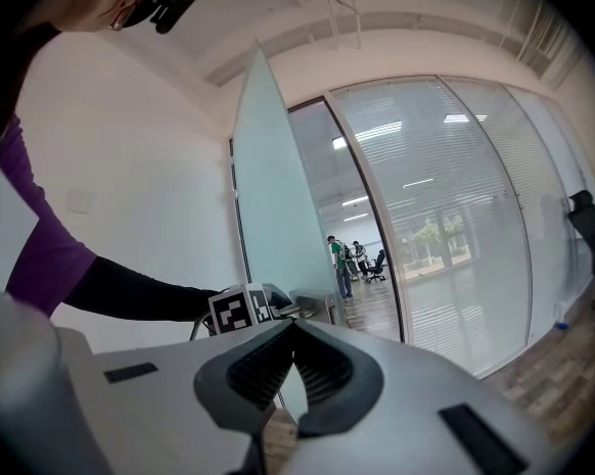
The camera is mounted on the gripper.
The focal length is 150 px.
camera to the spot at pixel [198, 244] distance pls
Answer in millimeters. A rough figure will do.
746
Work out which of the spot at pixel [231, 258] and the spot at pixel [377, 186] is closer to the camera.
spot at pixel [377, 186]
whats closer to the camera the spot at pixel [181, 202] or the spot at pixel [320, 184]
spot at pixel [181, 202]
